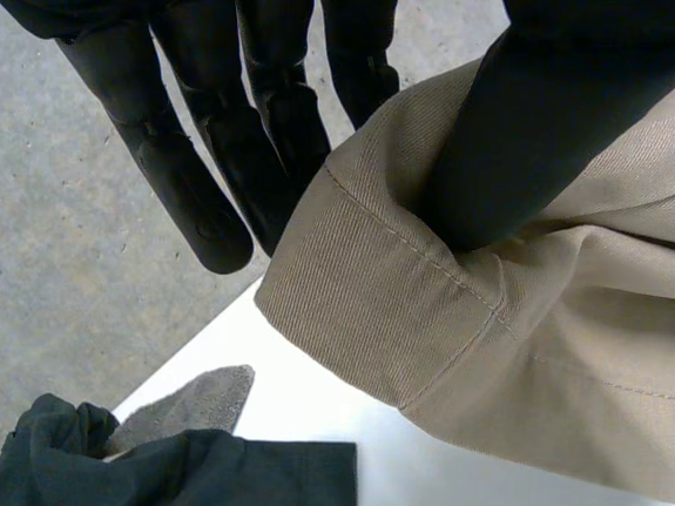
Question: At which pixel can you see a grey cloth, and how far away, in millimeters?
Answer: (189, 405), 397 mm

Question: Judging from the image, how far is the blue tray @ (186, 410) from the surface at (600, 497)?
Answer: I don't see the blue tray anywhere in the frame.

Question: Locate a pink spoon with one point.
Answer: I don't see any pink spoon in this image.

